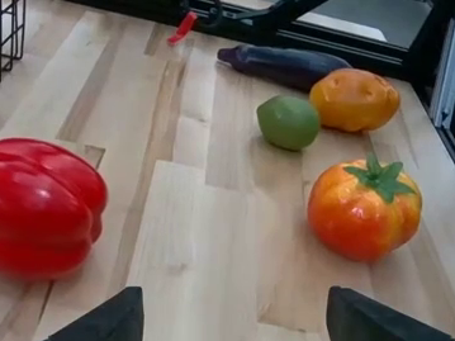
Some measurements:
The estimated width of the orange tomato at (364, 209) is 8 cm.
Straight-line distance, the orange tomato at (364, 209) to the red pepper at (23, 190): 22 cm.
Measured from the camera, the farther of the red pepper at (23, 190) and the orange tomato at (364, 209) is the orange tomato.
